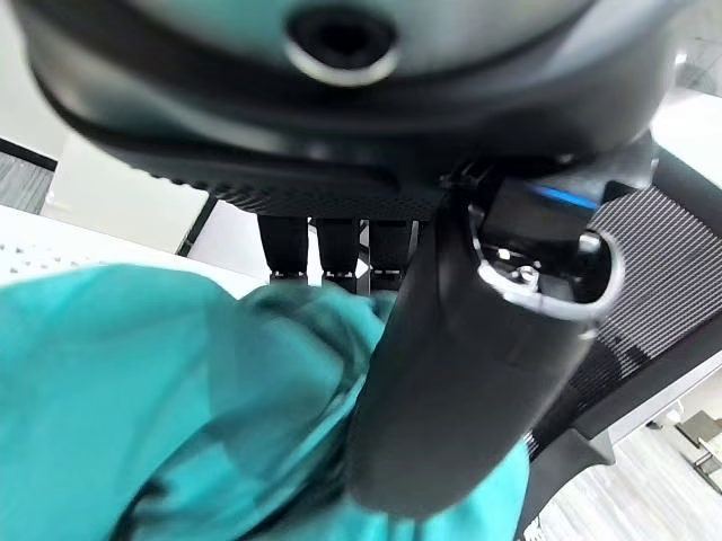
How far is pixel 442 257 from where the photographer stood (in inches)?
2.76

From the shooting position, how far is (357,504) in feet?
0.35

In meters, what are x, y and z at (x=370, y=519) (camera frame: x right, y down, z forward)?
(-0.002, 0.073, 0.106)

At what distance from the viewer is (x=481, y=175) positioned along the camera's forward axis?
2.64 inches

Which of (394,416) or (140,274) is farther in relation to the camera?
(140,274)

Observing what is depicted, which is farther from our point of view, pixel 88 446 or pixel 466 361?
pixel 88 446

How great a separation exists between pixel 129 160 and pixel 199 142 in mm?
13

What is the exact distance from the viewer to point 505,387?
6.7 centimetres

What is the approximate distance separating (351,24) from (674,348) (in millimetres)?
564

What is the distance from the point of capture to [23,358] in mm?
117

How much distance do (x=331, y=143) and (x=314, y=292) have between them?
0.08 meters

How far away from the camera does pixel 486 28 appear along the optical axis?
0.146 feet

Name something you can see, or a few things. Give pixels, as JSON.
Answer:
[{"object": "teal cloth", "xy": [169, 395]}]

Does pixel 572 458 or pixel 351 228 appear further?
pixel 572 458

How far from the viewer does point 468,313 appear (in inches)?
2.38

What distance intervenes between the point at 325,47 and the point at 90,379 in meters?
0.14

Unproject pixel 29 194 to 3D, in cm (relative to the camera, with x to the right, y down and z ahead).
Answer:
(-92.2, -24.0, 89.4)

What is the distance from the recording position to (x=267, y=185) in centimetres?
7.5
